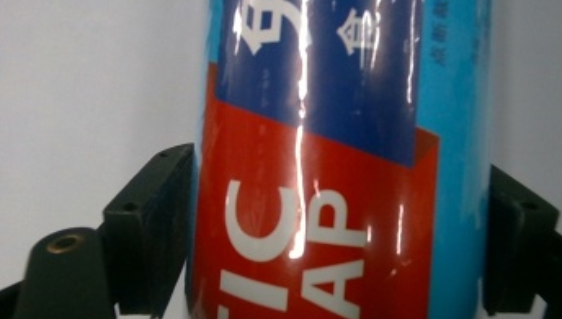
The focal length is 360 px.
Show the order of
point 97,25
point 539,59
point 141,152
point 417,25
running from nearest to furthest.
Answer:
point 417,25
point 539,59
point 141,152
point 97,25

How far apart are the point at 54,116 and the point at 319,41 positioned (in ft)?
0.929

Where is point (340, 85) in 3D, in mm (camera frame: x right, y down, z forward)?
(10, -12, 60)

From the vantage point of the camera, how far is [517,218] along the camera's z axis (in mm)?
70

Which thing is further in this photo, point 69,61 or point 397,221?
point 69,61

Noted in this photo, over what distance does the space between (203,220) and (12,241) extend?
287mm

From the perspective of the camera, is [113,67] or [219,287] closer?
[219,287]

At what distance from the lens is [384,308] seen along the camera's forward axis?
0.060 meters

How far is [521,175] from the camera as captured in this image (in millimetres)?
169

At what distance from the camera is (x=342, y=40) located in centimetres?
6.0

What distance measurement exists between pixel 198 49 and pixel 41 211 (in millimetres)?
172

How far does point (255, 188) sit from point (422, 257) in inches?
1.21

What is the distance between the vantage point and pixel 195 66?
0.235 meters

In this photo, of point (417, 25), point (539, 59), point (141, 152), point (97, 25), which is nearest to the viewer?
point (417, 25)

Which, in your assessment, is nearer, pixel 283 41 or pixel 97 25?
pixel 283 41

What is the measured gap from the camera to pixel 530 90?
172mm

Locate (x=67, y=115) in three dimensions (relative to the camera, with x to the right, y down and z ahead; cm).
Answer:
(-16.5, -3.4, 26.9)

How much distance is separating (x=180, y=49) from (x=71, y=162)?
11.9cm

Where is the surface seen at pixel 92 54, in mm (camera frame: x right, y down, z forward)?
(-147, -81, 268)

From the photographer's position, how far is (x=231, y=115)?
0.065 meters

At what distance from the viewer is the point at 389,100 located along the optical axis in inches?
2.36

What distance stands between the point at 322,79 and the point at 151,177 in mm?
46

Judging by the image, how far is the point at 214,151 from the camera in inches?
2.64
